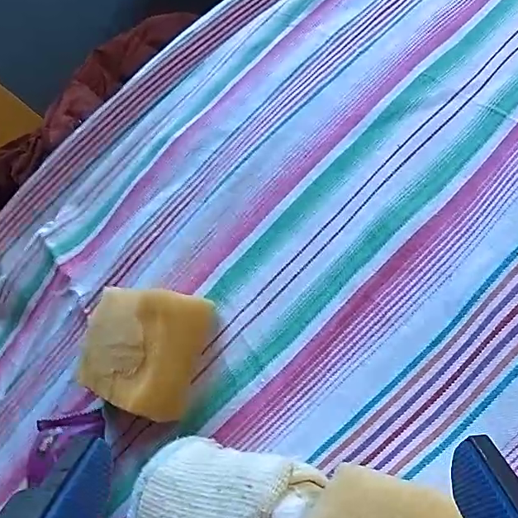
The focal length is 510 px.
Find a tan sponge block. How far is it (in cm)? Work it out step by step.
Pixel: (143, 342)
Endpoints: (123, 409), (160, 289)
Span in the image = sqrt((160 - 123)^2 + (409 - 289)^2) = 126 px
Physical span: about 5.6 cm
Depth = focal length * physical span / span in the image = 510 * 5.6 / 126 = 22.7 cm
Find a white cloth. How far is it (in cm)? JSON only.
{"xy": [202, 502], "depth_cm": 15.9}
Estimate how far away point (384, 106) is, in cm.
23.9
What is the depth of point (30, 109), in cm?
73.1
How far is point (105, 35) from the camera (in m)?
0.714
